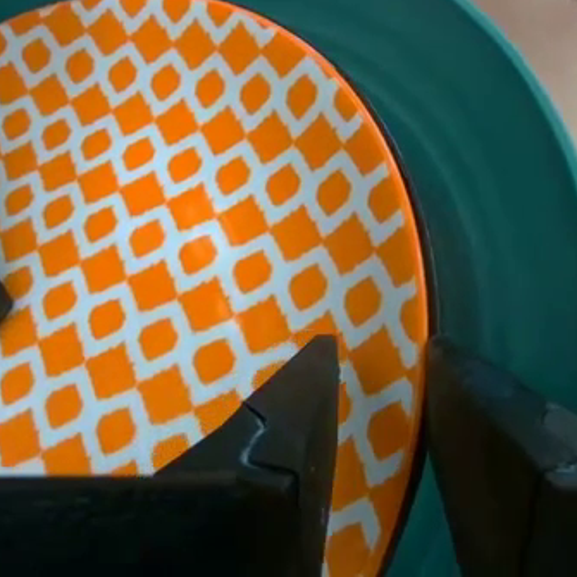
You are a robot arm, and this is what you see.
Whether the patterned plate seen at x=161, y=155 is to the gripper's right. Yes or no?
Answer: no
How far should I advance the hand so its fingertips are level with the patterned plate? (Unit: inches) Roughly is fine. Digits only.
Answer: 2
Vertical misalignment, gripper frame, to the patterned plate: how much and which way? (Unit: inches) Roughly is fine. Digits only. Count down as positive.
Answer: -1
